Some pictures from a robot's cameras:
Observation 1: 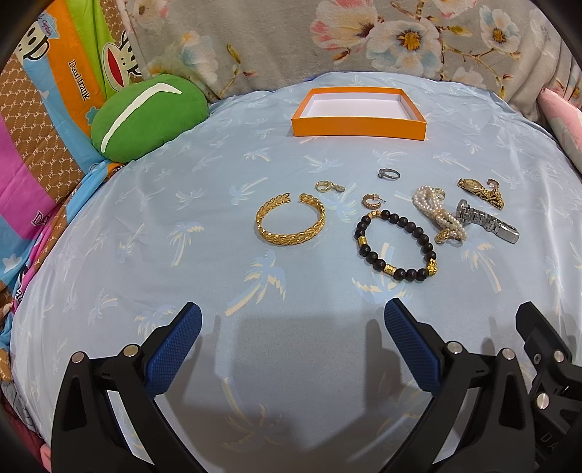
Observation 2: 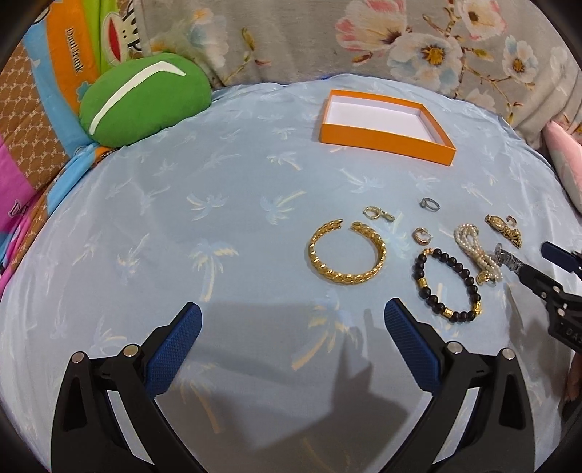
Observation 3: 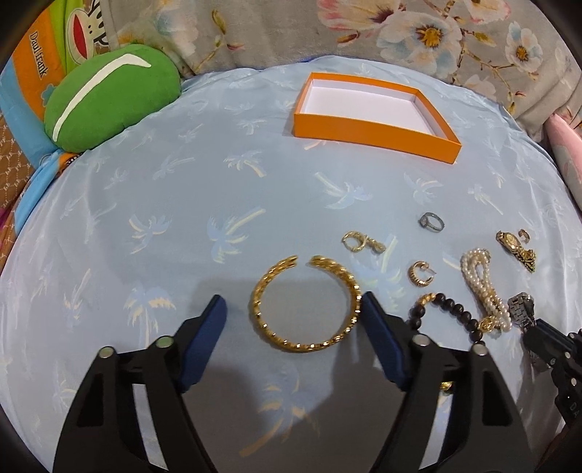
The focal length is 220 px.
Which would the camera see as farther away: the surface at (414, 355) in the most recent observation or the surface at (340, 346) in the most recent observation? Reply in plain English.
That would be the surface at (340, 346) in the most recent observation.
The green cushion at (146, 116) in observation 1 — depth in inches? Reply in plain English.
It's 16.9 inches away.
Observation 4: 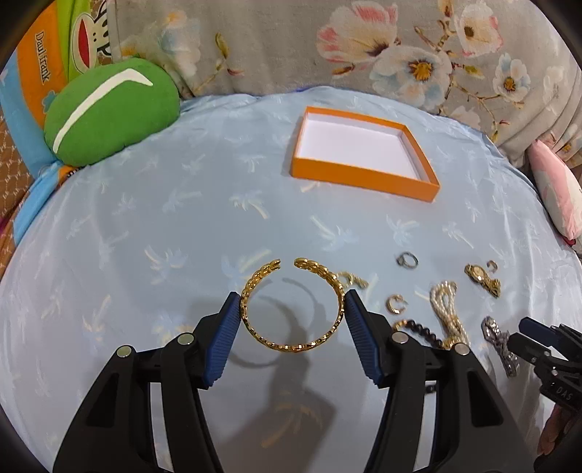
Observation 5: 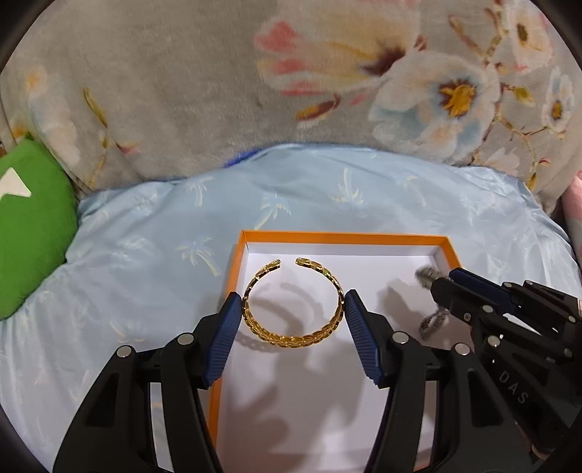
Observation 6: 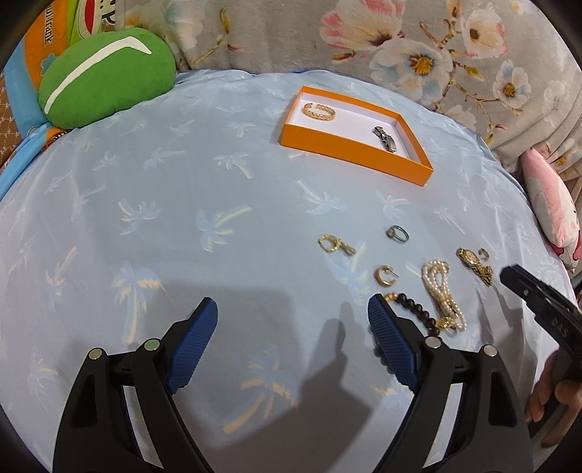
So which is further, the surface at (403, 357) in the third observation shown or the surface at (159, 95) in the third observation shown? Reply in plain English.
The surface at (159, 95) in the third observation shown.
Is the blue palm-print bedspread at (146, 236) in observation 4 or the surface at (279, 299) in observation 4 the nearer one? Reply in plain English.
I'd say the surface at (279, 299) in observation 4.
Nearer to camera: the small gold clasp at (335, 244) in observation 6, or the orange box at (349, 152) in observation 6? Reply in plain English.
That's the small gold clasp.
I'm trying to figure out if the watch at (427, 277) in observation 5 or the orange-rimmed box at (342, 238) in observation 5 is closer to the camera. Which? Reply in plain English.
Going with the watch.
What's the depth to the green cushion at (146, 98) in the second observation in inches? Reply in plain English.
14.1 inches.
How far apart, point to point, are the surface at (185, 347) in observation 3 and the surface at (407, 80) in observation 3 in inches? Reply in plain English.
Straight line: 21.1 inches.
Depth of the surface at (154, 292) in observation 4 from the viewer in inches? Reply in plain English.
It's roughly 6.5 inches from the lens.
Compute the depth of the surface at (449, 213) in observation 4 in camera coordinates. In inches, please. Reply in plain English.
Estimated at 10.4 inches.
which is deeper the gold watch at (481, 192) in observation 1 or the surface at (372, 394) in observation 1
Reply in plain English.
The gold watch at (481, 192) in observation 1, it's more distant.
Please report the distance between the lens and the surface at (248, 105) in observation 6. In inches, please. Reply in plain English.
13.1 inches or so.
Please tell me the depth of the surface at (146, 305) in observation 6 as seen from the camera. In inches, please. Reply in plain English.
Roughly 4.6 inches.
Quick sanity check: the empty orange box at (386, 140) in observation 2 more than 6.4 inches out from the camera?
yes
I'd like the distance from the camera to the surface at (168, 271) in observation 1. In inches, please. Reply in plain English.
6.9 inches.
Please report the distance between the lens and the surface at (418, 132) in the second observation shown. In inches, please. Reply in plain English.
Depth: 13.1 inches.
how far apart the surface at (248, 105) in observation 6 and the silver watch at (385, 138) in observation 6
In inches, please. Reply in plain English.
~9.3 inches
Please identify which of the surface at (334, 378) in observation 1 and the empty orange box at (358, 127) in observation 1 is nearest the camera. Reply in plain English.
The surface at (334, 378) in observation 1.
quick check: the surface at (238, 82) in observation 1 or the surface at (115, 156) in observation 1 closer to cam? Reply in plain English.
That would be the surface at (115, 156) in observation 1.
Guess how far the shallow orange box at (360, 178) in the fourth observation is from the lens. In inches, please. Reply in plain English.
Looks like 10.5 inches.
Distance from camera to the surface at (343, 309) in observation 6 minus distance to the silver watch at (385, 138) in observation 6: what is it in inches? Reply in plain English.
Something like -7.1 inches.
